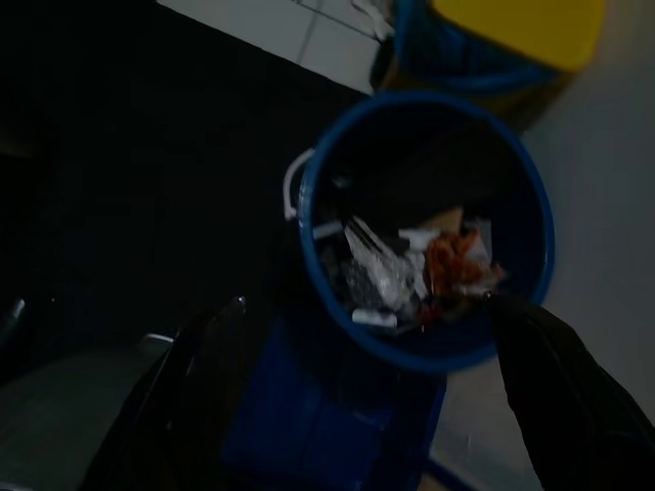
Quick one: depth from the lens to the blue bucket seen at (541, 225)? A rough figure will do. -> 35 cm
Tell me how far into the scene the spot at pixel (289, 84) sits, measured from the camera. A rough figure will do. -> 53 cm
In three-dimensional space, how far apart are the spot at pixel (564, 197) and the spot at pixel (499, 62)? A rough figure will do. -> 14 cm
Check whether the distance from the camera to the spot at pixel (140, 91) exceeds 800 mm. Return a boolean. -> false
